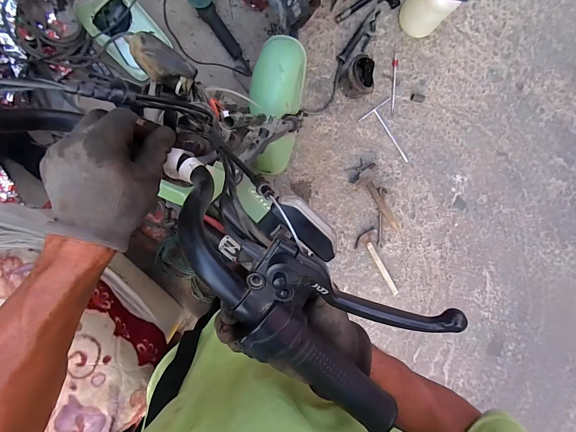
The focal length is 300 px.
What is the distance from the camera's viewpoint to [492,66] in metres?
1.410

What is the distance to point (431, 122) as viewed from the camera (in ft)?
4.535

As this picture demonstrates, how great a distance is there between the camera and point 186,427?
27.3cm

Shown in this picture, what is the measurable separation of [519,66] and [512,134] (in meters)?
0.328

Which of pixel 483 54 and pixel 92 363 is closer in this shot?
pixel 92 363

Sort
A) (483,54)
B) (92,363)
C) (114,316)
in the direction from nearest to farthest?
(92,363) → (114,316) → (483,54)

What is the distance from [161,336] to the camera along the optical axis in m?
0.705

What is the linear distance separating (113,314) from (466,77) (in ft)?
5.492

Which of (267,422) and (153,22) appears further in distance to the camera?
(153,22)

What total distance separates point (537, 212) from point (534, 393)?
93.9 centimetres

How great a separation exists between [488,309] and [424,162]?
31.40 inches

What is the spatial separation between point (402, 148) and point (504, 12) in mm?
822

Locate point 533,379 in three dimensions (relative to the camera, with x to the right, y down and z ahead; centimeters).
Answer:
(126.3, 83.9, 152.7)

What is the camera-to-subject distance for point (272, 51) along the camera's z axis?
2.743ft

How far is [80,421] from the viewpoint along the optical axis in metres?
0.554

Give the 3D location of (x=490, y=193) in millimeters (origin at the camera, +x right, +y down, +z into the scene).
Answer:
(974, -108, 1428)

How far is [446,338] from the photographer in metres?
1.434

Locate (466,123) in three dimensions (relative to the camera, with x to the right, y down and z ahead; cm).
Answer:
(84.1, -43.7, 140.4)

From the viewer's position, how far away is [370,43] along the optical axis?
1.326 metres

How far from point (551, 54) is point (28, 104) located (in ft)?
7.737

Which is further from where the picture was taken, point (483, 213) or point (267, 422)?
point (483, 213)

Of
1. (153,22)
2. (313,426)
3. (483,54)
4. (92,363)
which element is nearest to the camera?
(313,426)

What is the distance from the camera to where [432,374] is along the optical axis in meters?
1.434
